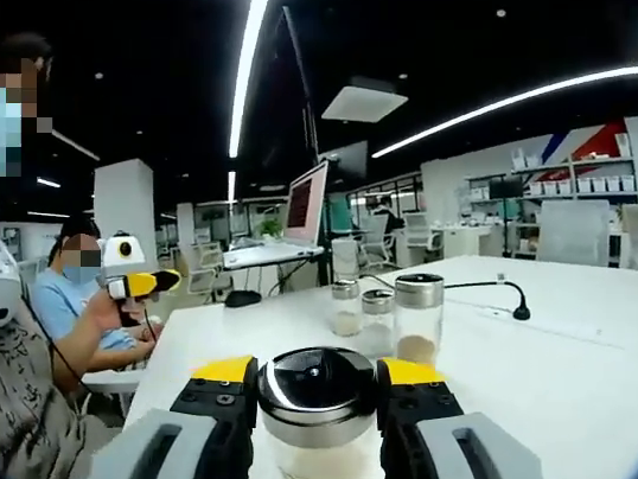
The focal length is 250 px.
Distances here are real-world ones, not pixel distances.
**Question:** How far are point <266, 410> and point <394, 87> from each other?
**Answer:** I get 136.7 in.

**Question:** Depth reading at point <465, 393>?
**Answer:** 7.8 in from the camera.

**Question:** Point <253, 395> and point <401, 323>: which one is nearer to the camera?
**Answer:** Pretty sure it's point <253, 395>.

**Question:** Is the distance from the camera to point <307, 442> smaller than the distance from the camera to point <306, 331>? (yes/no)
**Answer:** yes

**Question:** Looking at this photo, is point <394, 87> farther from the camera than point <266, 410>? (yes/no)
**Answer:** yes

